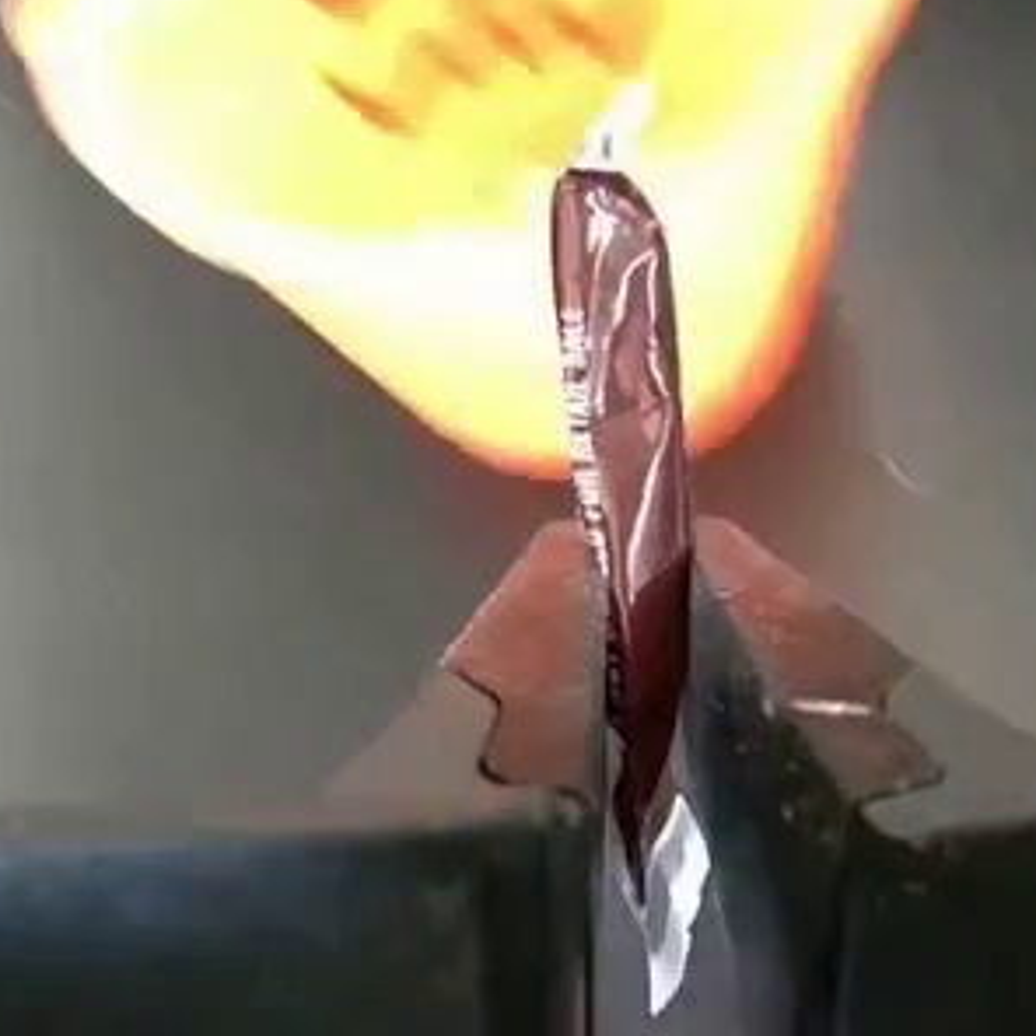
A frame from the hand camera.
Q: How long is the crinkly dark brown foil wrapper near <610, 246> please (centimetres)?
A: Measured along its longest side, the crinkly dark brown foil wrapper near <610, 246> is about 5.4cm.
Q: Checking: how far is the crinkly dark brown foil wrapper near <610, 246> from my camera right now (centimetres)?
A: The crinkly dark brown foil wrapper near <610, 246> appears at a camera distance of 10.3cm.
